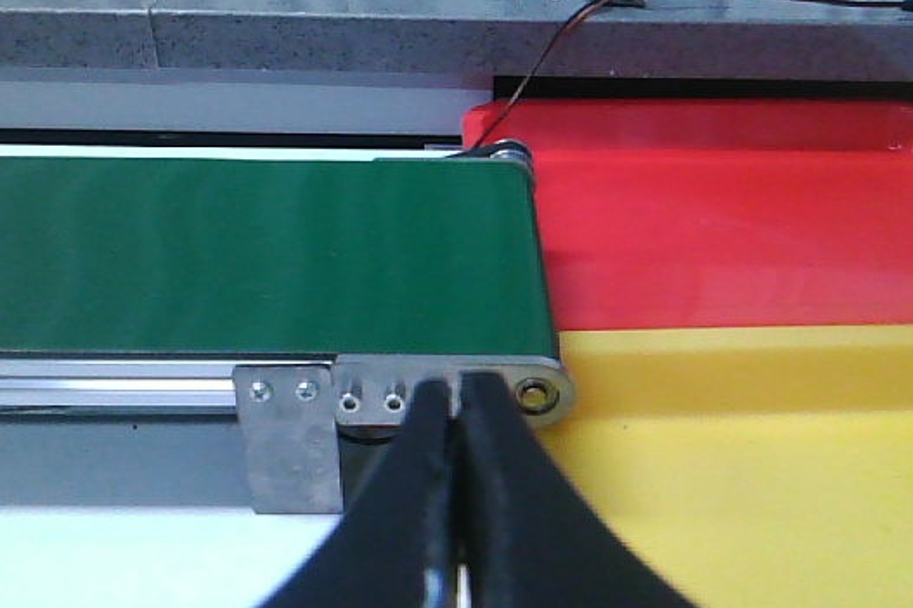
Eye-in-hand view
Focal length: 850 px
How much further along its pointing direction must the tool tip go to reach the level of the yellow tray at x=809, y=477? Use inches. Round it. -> 7
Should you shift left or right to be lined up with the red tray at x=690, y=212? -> right
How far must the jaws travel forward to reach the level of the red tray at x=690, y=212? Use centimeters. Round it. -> 39
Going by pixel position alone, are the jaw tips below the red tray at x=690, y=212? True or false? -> True.
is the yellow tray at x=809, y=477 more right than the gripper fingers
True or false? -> True.
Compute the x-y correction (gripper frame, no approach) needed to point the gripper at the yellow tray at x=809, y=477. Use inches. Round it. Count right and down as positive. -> [5, 6]
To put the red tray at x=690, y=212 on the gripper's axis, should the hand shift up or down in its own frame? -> down
